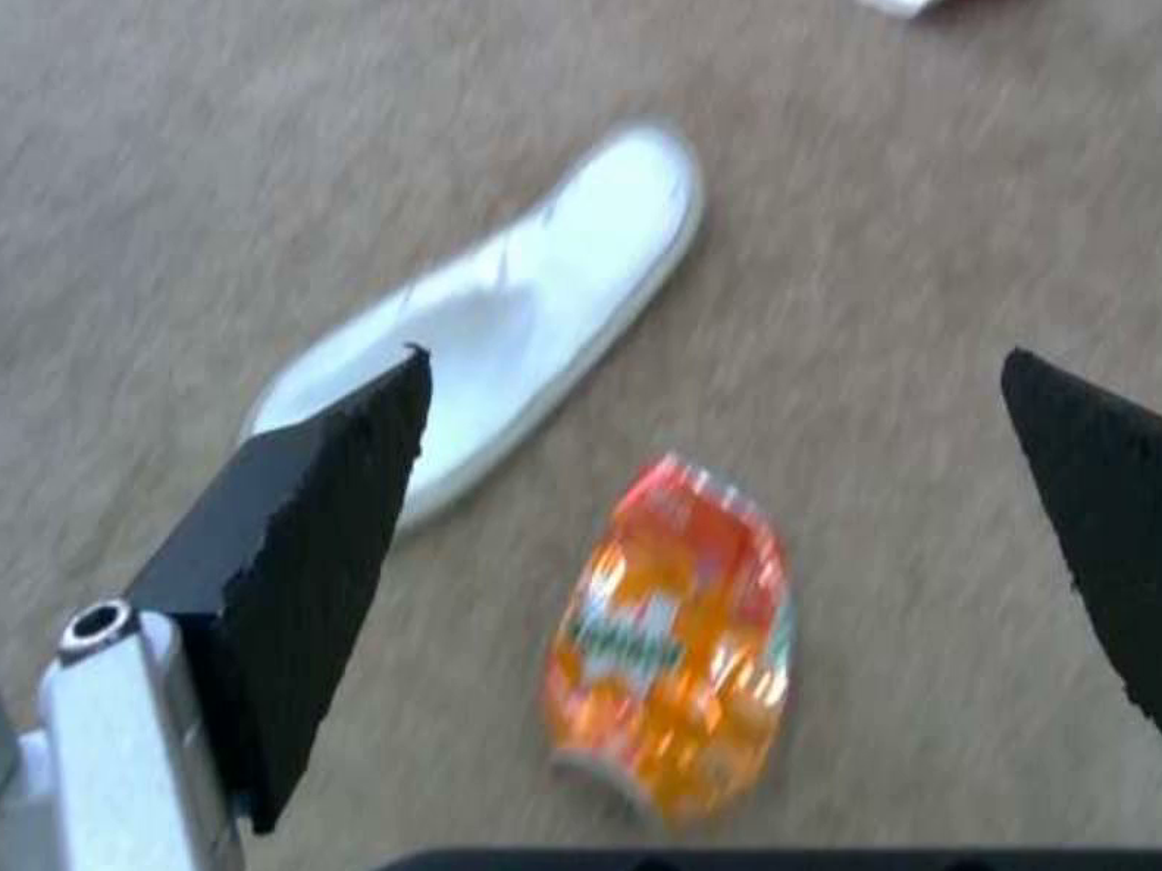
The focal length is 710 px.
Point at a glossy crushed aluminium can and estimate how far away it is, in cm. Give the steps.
Position in the image: (670, 649)
Endpoints: (572, 594), (786, 691)
Size in pixels = √((786 - 572)² + (691 - 594)²) = 235 px
Actual size ≈ 8.8 cm
Distance = focal length × actual size / size in pixels = 710 × 8.8 / 235 = 26.6 cm
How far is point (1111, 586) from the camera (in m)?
0.10
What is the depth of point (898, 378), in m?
0.37
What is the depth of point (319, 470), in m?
0.09
